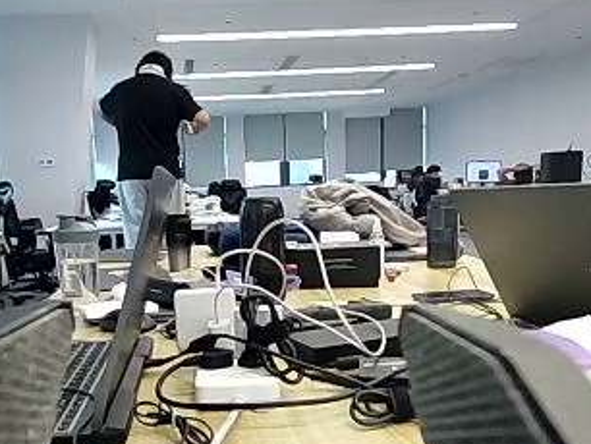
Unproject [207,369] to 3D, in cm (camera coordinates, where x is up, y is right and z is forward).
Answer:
(-17.2, -10.3, 66.1)

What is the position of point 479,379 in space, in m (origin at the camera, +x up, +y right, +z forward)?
(-0.019, 0.023, 0.072)

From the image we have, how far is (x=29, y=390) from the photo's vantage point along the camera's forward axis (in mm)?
78

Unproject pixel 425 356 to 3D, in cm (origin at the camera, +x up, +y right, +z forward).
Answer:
(-2.0, 2.0, 8.9)

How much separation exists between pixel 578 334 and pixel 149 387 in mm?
469

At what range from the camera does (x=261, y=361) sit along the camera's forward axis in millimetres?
660

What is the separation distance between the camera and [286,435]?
0.536m

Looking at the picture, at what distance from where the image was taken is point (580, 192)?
70.7cm

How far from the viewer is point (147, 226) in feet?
1.764

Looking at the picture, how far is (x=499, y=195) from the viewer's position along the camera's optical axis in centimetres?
87.1

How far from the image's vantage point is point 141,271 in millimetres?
530

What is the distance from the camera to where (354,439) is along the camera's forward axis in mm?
525

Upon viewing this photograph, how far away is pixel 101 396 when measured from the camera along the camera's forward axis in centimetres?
50.4
